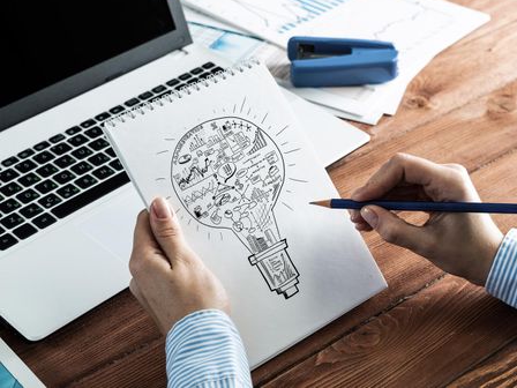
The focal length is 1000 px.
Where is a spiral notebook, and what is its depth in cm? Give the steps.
Pixel: (250, 203)
Opposite edges: (174, 92), (329, 321)
Apparent size = √((329 − 174)² + (321 − 92)²) = 277 px
Physical size ≈ 21.1 cm
Distance from the camera = focal length × physical size / apparent size = 1000 × 21.1 / 277 = 76.2 cm
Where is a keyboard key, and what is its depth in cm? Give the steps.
Pixel: (90, 195)
Opposite edges: (53, 214), (127, 176)
Apparent size = √((127 − 53)² + (214 − 176)²) = 83 px
Physical size ≈ 7.1 cm
Distance from the camera = focal length × physical size / apparent size = 1000 × 7.1 / 83 = 85.5 cm
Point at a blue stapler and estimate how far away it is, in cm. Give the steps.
Pixel: (339, 61)
Opposite edges: (290, 60), (396, 62)
Apparent size = √((396 − 290)² + (62 − 60)²) = 106 px
Physical size ≈ 10.4 cm
Distance from the camera = focal length × physical size / apparent size = 1000 × 10.4 / 106 = 98.1 cm
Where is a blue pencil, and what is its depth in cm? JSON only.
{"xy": [435, 206], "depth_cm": 74.5}
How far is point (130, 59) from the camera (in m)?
0.977
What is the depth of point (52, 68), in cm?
92.6
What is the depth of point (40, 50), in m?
0.910
